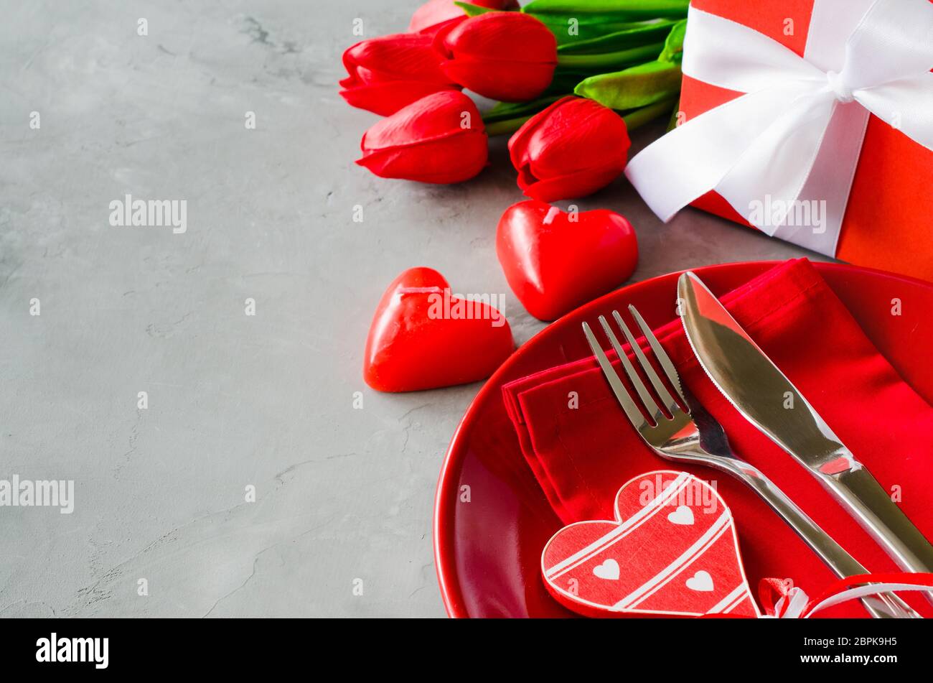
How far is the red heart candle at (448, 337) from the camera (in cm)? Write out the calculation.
Edges: (364, 346), (515, 346)
Real size: about 8.4 cm
Size in the image = 515 - 364 = 151 px
Focal length: about 890 px
Distance from the camera = focal length * real size / size in the image = 890 * 8.4 / 151 = 49.5 cm
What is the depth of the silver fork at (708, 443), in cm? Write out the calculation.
Edges: (600, 316), (877, 617)
Real size: about 18.7 cm
Size in the image = sqrt((877 - 600)^2 + (617 - 316)^2) = 409 px
Distance from the camera = focal length * real size / size in the image = 890 * 18.7 / 409 = 40.7 cm
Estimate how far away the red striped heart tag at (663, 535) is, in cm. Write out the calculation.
Edges: (540, 557), (742, 557)
Real size: about 8.2 cm
Size in the image = 742 - 540 = 202 px
Distance from the camera = focal length * real size / size in the image = 890 * 8.2 / 202 = 36.1 cm
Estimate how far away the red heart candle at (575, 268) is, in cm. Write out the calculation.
Edges: (496, 256), (638, 256)
Real size: about 8.4 cm
Size in the image = 638 - 496 = 142 px
Distance from the camera = focal length * real size / size in the image = 890 * 8.4 / 142 = 52.6 cm
